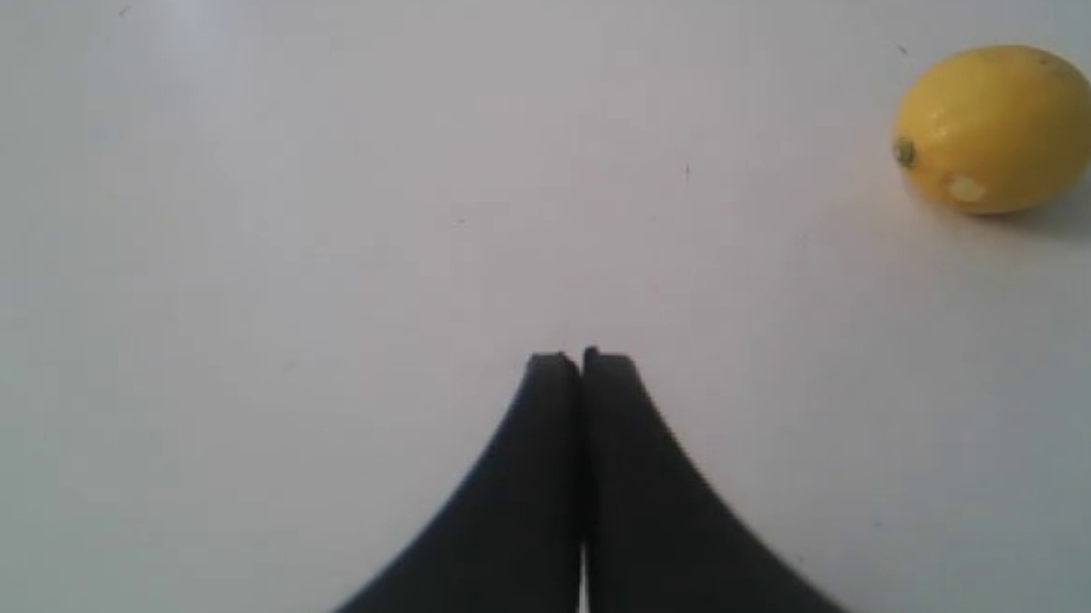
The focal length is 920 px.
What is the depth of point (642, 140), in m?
0.358
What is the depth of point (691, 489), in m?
0.085
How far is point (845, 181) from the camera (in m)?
0.336
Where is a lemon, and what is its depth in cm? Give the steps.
Pixel: (997, 128)
Edges: (996, 46), (996, 215)
Size in the image = 215 - 46 = 169 px
True size ≈ 5.5 cm
Depth = focal length · true size / size in the image = 920 · 5.5 / 169 = 29.9 cm
